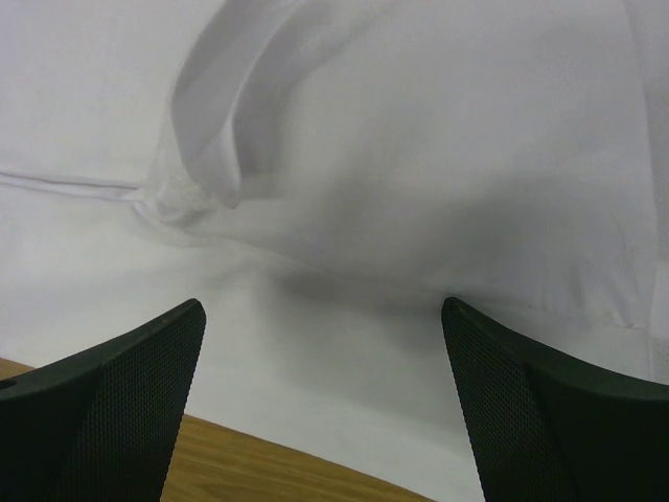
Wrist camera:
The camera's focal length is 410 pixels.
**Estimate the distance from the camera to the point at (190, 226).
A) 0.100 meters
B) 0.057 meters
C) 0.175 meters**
C

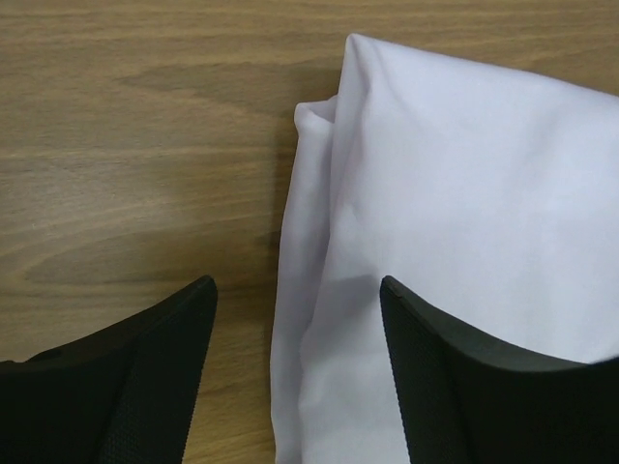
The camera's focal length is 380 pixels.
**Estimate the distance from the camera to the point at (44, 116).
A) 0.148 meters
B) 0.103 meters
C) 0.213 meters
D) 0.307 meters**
A

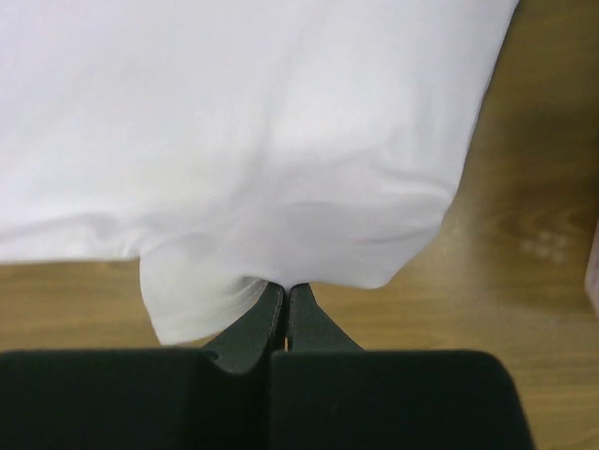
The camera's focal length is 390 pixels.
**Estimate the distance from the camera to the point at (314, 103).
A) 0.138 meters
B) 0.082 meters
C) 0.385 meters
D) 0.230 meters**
D

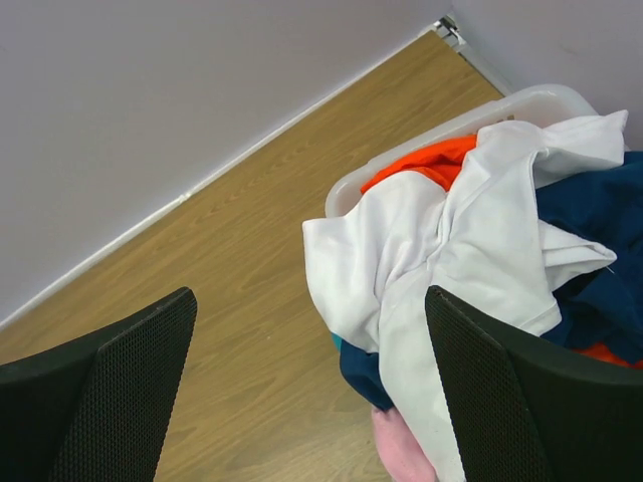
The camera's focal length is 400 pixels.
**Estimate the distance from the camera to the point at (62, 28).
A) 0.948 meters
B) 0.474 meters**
B

